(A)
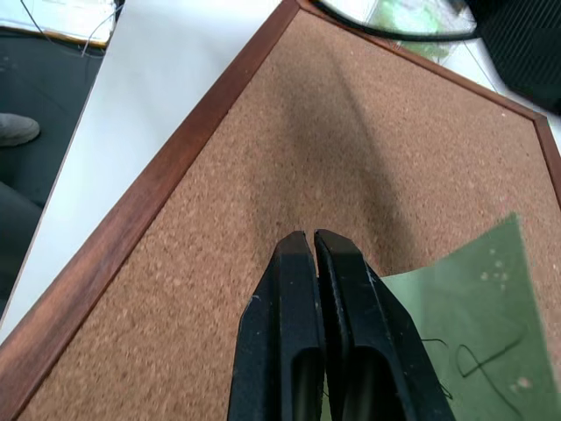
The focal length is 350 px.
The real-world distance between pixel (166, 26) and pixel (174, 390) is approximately 24.9 centimetres.
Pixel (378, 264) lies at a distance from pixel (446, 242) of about 5.6 centimetres.
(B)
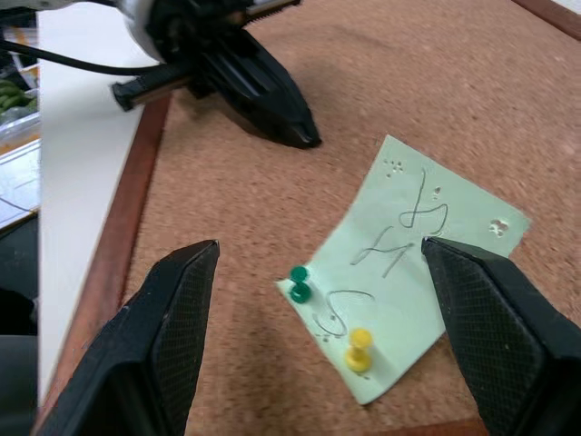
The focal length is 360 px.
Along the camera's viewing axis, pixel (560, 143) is 15.9 centimetres out.
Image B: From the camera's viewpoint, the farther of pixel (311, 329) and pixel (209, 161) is pixel (209, 161).
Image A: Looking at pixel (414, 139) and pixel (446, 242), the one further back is pixel (414, 139).
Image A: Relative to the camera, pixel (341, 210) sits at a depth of 19.6 centimetres.
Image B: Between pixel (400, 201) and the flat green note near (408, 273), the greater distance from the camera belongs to pixel (400, 201).
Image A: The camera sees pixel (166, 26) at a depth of 25.9 centimetres.
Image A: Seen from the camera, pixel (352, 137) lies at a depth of 23.7 centimetres.
